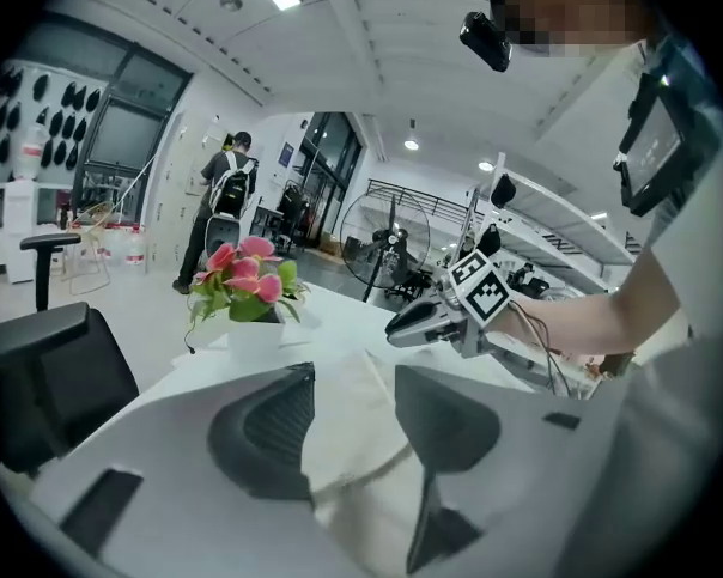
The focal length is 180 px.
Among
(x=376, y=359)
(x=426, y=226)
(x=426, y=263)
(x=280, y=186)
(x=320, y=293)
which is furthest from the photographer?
(x=280, y=186)

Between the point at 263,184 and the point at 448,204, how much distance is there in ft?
20.869

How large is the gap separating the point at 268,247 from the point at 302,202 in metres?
3.733

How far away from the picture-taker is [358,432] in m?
0.172

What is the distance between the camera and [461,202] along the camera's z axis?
604.9 centimetres

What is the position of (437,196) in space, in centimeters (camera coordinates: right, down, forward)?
(300.2, -357.6, 631.4)

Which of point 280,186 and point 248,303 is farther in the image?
point 280,186

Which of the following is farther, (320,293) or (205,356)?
(320,293)

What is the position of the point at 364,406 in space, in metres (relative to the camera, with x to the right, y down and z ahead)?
(0.005, 0.153, 0.213)

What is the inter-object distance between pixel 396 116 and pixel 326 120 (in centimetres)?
212.4

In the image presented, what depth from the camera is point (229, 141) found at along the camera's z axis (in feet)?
5.008

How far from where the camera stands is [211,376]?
6.10 inches

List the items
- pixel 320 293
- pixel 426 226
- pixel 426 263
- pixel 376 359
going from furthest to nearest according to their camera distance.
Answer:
pixel 426 263
pixel 426 226
pixel 320 293
pixel 376 359

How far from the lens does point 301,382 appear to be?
0.252 ft

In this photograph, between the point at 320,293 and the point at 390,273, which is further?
the point at 390,273

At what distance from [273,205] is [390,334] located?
3.817 meters

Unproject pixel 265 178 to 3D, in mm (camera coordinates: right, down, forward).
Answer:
(-1717, -1971, 2668)

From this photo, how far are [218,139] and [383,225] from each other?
2234 millimetres

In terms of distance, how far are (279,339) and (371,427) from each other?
15.5cm

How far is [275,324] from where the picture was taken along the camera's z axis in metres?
0.200

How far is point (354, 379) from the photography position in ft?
0.843

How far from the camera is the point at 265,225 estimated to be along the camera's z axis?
3.185m

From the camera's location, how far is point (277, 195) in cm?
314.2
